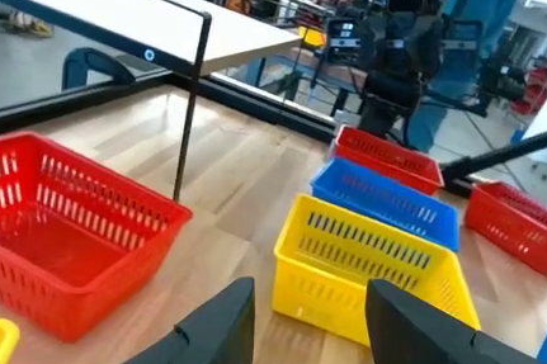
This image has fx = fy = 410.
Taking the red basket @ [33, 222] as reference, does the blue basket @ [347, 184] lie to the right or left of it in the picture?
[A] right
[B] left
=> A
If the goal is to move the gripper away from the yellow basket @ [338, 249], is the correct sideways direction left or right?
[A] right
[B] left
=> B
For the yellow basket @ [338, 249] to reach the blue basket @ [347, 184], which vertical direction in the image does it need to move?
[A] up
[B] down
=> A
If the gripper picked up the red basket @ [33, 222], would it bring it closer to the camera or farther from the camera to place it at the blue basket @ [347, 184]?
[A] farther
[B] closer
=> A
